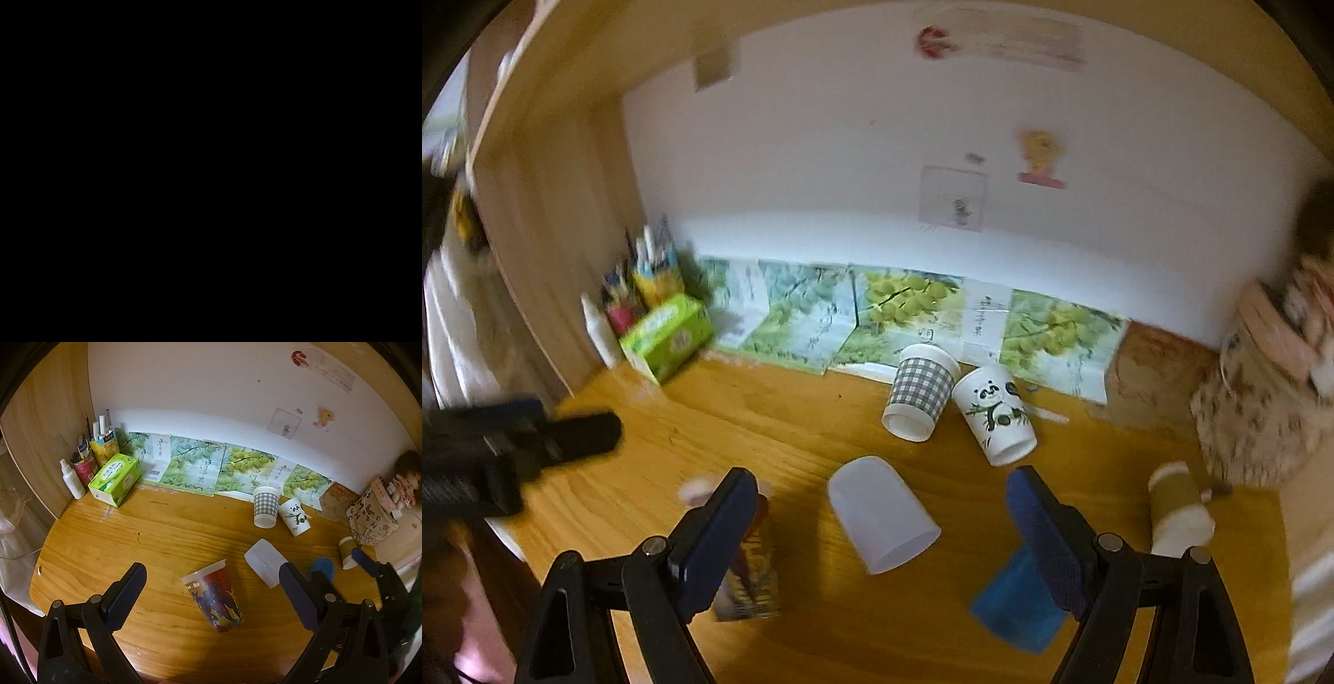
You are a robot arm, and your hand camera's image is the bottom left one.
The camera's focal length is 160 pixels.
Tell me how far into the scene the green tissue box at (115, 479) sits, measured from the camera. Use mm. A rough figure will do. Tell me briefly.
Somewhere near 322 millimetres.
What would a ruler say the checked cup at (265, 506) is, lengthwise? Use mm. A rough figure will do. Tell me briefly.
I'd guess 101 millimetres.
